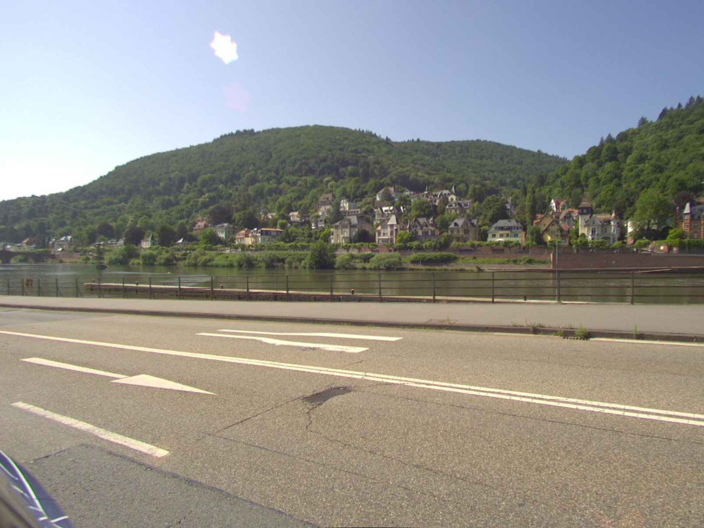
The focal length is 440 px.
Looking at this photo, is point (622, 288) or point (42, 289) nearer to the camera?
point (622, 288)

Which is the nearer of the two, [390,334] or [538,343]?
[538,343]

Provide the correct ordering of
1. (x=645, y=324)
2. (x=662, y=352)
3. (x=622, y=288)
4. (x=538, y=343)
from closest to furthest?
(x=662, y=352) < (x=538, y=343) < (x=645, y=324) < (x=622, y=288)

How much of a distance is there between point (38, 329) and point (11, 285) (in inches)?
742

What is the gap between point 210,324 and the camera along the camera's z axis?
46.0 ft

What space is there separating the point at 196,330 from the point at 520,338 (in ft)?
28.4

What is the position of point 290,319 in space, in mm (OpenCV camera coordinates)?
(-1885, 1648, 13645)

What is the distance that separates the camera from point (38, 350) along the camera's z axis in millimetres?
9503

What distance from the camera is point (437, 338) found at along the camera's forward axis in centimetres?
1003

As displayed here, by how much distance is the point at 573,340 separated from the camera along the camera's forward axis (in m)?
9.23

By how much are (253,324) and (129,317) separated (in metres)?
6.49

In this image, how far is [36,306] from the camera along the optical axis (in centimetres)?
2187

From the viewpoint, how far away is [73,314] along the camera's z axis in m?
18.8

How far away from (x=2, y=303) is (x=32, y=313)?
6.67 m

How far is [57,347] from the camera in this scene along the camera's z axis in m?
9.86

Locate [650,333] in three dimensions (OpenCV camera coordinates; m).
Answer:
(6.15, 1.39, 8.78)

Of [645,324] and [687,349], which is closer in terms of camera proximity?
[687,349]

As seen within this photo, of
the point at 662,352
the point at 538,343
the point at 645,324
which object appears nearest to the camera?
the point at 662,352

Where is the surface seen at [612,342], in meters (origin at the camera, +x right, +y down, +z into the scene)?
(5.27, 1.54, 8.65)

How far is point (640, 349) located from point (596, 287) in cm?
540

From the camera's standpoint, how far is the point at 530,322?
10.4 meters

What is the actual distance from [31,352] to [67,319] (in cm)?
896

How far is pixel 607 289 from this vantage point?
1272cm
